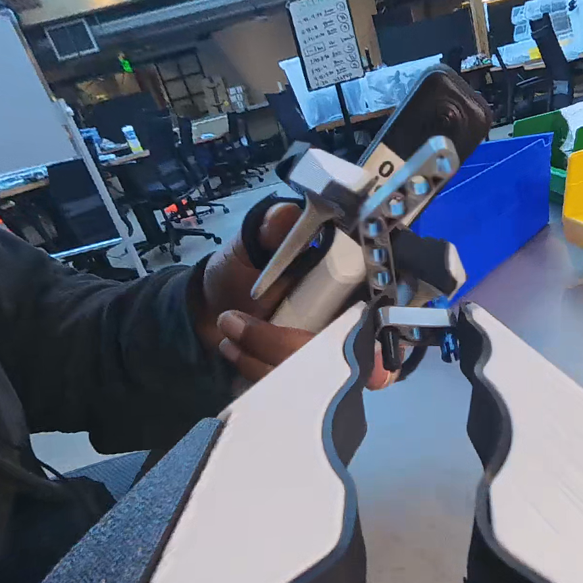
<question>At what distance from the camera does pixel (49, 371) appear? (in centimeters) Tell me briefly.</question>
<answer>Pixel (49, 371) lies at roughly 36.8 cm from the camera.</answer>
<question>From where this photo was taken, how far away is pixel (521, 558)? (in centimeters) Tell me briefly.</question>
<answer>Along the camera's viewing axis, pixel (521, 558) is 6.0 cm out.</answer>
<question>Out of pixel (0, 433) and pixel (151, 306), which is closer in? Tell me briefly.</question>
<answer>Checking pixel (0, 433) against pixel (151, 306), the one with less depth is pixel (0, 433).</answer>
